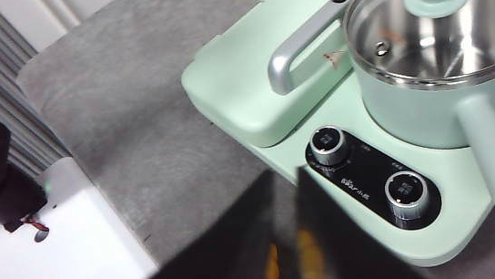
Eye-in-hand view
* **the steamer at 439,86 z distance from camera:** 30.5 cm.
* **left/right shift for the steamer at 439,86:** Right 11.6 cm.
